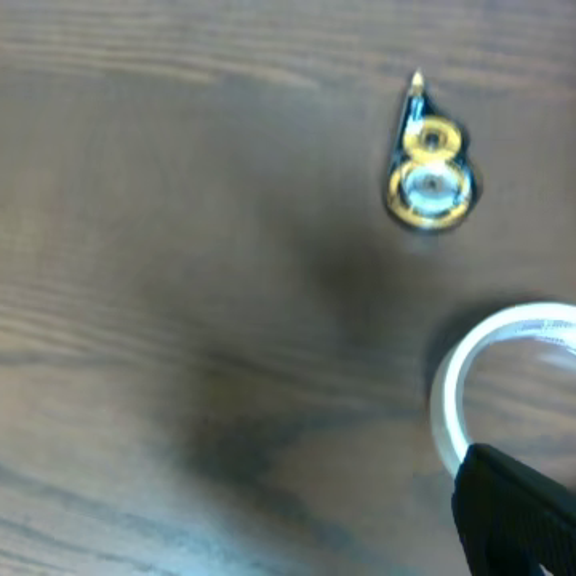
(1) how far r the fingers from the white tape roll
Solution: Close to 19.7 cm.
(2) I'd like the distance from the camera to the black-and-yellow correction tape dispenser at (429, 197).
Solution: Close to 26.1 cm.
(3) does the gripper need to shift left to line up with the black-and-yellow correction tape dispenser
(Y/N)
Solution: N
